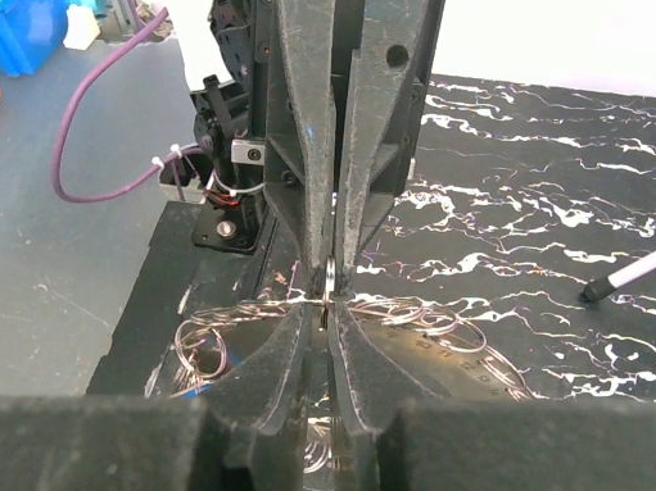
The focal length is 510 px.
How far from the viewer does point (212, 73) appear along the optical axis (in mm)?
443

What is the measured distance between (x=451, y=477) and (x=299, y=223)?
14.9 cm

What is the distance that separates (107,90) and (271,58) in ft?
1.946

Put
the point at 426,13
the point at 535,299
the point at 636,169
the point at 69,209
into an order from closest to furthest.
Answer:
1. the point at 426,13
2. the point at 535,299
3. the point at 69,209
4. the point at 636,169

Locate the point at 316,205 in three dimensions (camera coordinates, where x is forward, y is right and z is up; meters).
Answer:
(0.153, -0.004, 0.012)

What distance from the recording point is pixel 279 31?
0.554ft

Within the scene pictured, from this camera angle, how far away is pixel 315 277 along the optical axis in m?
0.151

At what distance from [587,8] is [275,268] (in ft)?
1.713

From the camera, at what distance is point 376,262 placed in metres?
0.518

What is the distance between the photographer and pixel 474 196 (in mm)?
572

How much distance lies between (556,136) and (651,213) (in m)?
0.145

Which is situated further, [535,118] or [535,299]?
[535,118]

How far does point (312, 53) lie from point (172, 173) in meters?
0.459

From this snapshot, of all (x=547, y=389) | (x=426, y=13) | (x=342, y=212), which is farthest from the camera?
(x=547, y=389)

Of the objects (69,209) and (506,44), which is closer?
(69,209)

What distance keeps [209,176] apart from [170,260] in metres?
0.127

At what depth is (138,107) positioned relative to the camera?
660mm

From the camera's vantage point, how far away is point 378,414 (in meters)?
0.070

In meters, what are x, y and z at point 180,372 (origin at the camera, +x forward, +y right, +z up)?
(0.436, -0.129, -0.111)

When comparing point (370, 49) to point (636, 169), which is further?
point (636, 169)

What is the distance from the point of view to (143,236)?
0.535 meters

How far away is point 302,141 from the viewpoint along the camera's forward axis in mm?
161

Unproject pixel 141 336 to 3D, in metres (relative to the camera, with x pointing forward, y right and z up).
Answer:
(0.465, -0.173, -0.085)
